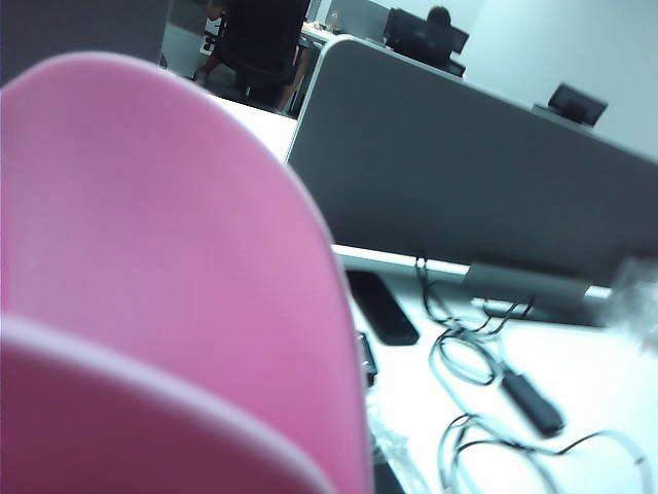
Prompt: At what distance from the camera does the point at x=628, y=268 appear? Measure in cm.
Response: 108.7

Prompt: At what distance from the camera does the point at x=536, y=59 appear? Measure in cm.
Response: 339.3

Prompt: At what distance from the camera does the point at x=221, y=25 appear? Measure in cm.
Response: 289.2

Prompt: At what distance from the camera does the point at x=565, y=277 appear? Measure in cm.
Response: 103.9

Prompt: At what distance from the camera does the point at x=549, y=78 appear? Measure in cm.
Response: 325.8

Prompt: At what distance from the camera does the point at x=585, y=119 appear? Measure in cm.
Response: 262.6

